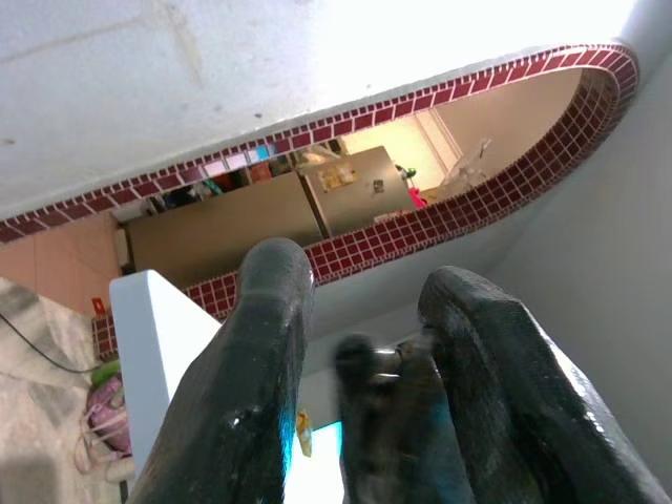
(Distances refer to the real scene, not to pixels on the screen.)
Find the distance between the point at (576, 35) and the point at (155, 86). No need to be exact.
Approx. 39 inches
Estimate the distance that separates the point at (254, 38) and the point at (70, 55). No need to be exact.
Approx. 11 inches
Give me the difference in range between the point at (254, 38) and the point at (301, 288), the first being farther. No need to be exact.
Approx. 26 inches
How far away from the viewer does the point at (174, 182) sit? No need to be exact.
Approx. 36 inches
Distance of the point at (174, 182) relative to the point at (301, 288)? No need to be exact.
Approx. 35 inches
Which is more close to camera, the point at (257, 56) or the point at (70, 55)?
The point at (70, 55)
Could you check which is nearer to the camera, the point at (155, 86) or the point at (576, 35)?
The point at (155, 86)
